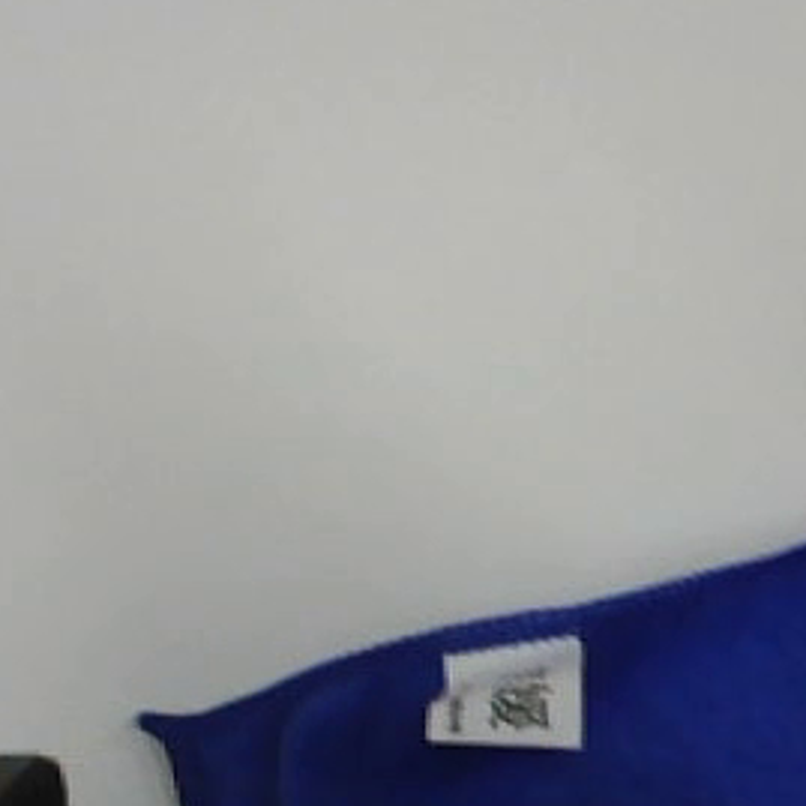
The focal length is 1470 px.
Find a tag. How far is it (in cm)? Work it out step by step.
Location: (513, 696)
Edges: (447, 692), (579, 692)
Apparent span = 579 - 447 = 132 px
True span ≈ 2.5 cm
Distance = focal length * true span / apparent span = 1470 * 2.5 / 132 = 27.8 cm
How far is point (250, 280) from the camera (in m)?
0.341
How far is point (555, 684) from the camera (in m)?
0.286
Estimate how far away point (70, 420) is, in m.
0.318
